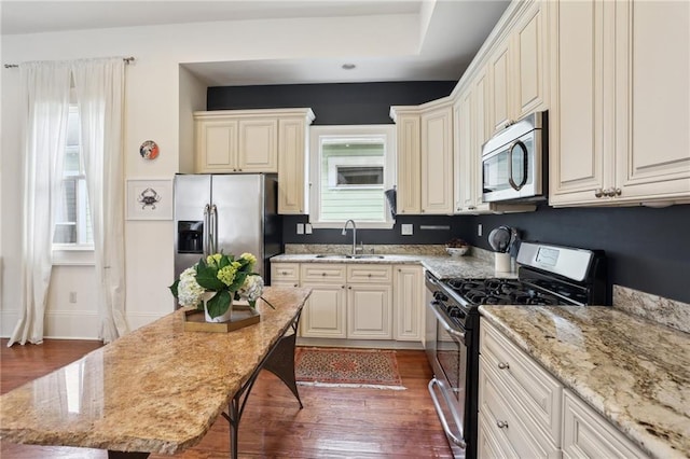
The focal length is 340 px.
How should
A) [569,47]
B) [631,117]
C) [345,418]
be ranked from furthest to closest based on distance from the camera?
[345,418] > [569,47] > [631,117]

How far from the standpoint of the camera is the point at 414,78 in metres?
3.86

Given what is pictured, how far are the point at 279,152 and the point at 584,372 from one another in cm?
337

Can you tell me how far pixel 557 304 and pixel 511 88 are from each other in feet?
4.02

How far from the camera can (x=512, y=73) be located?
1.98 m

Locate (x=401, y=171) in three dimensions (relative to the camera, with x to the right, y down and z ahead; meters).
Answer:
(0.60, -0.61, 3.62)

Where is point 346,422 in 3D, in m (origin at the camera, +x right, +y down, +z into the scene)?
(0.01, 1.24, 2.20)

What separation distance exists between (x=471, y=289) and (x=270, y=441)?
148 cm

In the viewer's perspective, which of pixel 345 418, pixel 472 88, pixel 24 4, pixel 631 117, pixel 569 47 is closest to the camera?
pixel 631 117

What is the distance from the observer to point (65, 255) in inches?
148

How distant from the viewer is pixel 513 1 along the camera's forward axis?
1.88 metres

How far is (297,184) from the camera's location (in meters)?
3.72

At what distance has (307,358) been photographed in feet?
10.4

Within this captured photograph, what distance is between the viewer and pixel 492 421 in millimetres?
1445

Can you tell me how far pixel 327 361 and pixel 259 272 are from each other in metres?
1.04

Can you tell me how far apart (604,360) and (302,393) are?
208 centimetres

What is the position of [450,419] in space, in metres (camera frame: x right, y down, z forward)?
(0.58, 1.06, 1.91)

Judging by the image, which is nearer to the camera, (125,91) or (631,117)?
(631,117)

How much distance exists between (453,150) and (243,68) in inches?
92.6

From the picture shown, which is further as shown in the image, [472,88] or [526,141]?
[472,88]

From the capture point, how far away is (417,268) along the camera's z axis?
3.33m

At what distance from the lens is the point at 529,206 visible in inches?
92.5

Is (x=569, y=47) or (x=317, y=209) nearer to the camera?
(x=569, y=47)
